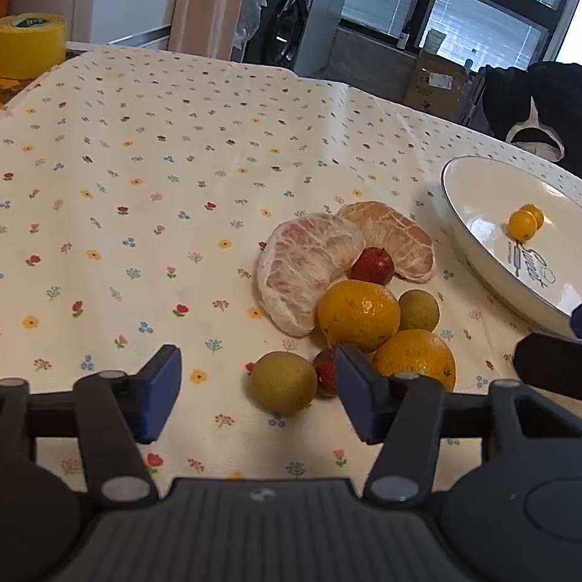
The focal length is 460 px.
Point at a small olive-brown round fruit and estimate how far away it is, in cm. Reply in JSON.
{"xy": [284, 380], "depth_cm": 18.2}
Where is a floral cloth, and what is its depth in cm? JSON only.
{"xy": [102, 224], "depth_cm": 24.5}
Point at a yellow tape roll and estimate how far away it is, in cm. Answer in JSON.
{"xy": [26, 43], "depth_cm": 36.7}
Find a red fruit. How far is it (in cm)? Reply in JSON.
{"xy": [373, 266], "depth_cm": 25.8}
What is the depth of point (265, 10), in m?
1.548
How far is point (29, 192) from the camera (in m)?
0.255
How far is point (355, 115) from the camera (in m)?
0.477
